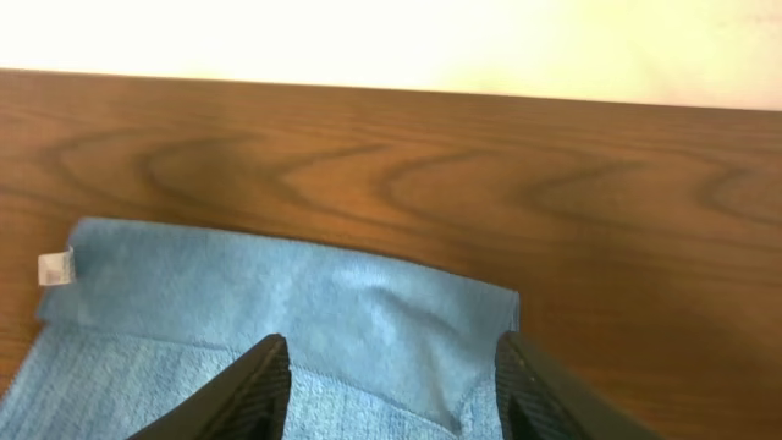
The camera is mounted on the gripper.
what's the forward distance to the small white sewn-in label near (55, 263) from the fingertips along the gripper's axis Approx. 17.1 cm.
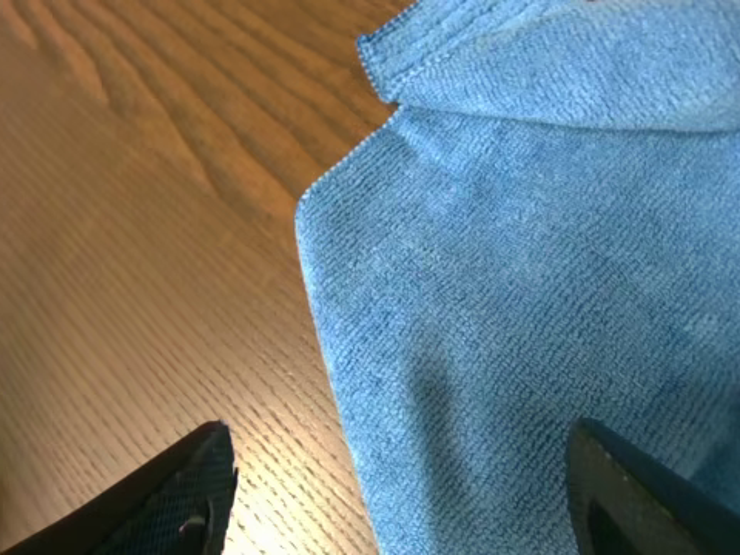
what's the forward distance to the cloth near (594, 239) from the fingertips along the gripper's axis Approx. 7.3 cm.
